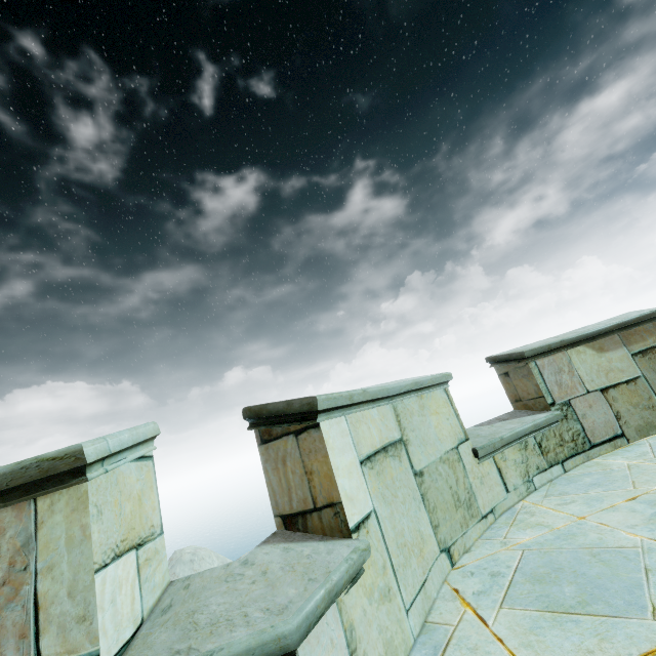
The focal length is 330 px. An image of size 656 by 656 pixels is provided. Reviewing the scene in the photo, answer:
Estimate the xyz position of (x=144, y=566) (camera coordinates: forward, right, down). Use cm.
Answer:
(154, -86, 112)

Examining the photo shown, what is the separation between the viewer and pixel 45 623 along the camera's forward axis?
1.19m

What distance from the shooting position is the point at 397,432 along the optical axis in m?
2.72

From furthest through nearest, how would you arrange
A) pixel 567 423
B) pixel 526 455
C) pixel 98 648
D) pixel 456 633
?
pixel 567 423
pixel 526 455
pixel 456 633
pixel 98 648

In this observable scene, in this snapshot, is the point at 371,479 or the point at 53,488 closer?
the point at 53,488

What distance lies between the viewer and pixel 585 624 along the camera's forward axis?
1583 mm

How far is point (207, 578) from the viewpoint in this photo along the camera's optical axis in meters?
1.62

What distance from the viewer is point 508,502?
10.7 feet

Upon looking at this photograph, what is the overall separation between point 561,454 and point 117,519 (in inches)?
173

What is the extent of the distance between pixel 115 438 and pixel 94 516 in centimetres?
33

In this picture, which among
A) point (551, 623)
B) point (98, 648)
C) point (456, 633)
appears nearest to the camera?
point (98, 648)

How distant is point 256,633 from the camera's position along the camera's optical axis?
46.1 inches

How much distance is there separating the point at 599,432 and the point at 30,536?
17.4ft

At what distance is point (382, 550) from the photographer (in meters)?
1.94

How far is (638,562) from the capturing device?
1898mm

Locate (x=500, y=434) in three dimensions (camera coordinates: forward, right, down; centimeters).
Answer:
(362, 191, 117)

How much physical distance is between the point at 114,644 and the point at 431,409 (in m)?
2.68

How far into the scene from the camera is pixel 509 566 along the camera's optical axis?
227 cm

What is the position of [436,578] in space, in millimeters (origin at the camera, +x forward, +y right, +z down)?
(2279, 751, 1742)

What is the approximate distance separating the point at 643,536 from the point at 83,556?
3.13 metres

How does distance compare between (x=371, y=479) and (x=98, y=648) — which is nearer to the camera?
(x=98, y=648)

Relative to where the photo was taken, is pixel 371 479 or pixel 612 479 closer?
pixel 371 479

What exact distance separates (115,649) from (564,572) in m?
2.41
